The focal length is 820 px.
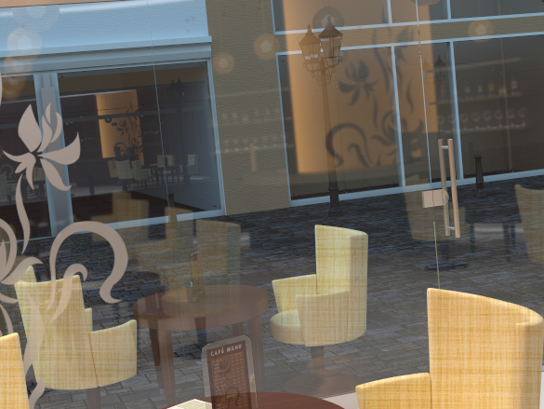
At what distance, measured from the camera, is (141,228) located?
14.9ft

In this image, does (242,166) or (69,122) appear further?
(242,166)

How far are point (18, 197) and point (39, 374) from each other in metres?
0.96

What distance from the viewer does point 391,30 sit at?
4977 mm

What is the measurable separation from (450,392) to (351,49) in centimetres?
226

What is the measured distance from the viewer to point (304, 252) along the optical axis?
16.0 ft

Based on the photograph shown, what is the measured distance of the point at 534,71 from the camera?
5.31 meters

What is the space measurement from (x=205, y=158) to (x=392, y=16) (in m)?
1.43

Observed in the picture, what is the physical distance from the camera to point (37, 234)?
437cm

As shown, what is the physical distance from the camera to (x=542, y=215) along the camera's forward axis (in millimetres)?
5395

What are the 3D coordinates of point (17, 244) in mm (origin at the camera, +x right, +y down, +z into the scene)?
(-1365, 215, 4332)

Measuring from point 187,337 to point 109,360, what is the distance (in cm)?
46

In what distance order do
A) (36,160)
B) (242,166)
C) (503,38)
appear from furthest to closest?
(503,38) → (242,166) → (36,160)

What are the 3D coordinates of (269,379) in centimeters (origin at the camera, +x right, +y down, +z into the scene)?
(-2, 102, 485)

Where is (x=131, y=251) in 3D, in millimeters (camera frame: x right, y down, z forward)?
(-780, 259, 4539)

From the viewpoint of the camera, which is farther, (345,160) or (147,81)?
(345,160)

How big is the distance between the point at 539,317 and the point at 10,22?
9.74ft

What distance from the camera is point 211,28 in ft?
15.1

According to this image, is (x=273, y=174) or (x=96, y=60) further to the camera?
(x=273, y=174)

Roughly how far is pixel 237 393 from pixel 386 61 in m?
2.67

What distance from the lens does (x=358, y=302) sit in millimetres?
5010

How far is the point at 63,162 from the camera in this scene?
14.4 feet

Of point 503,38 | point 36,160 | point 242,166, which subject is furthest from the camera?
point 503,38
